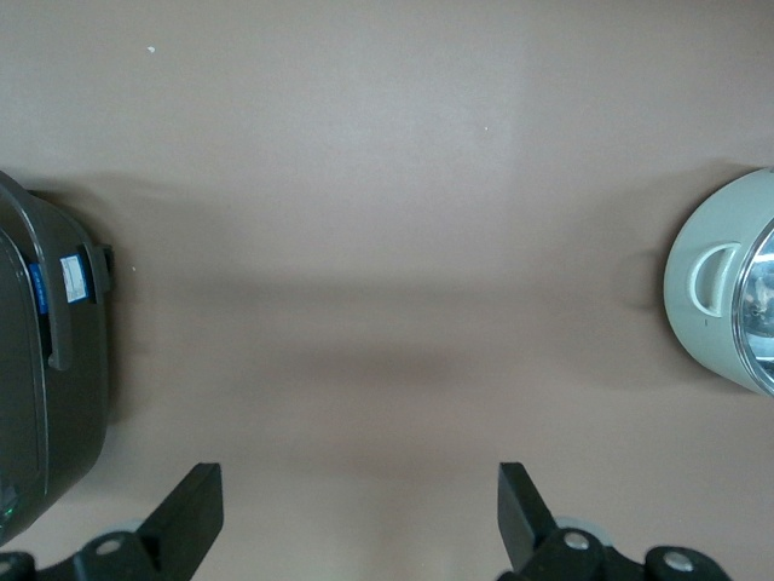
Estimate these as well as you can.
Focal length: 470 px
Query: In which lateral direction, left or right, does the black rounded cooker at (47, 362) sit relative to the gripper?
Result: Left
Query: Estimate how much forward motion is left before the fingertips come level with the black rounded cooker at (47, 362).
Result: ~262 mm
